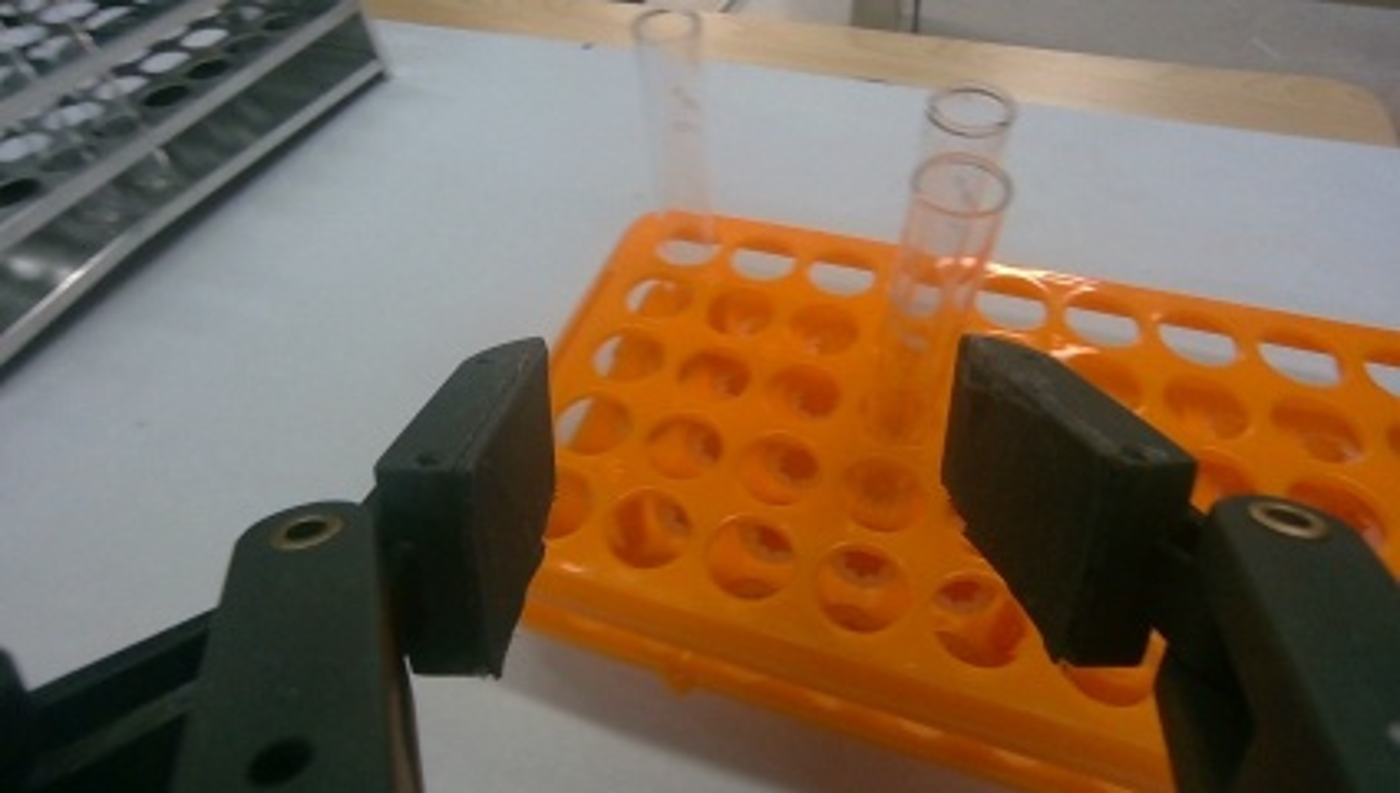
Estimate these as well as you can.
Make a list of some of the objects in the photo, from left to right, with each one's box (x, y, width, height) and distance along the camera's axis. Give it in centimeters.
- metal test tube rack: [0, 0, 386, 363]; 27.2 cm
- clear glass test tube: [53, 7, 125, 185]; 28.6 cm
- orange test tube rack: [528, 218, 872, 572]; 15.1 cm
- clear glass test tube: [631, 10, 86, 254]; 15.3 cm
- clear glass test tube: [921, 83, 96, 79]; 12.5 cm

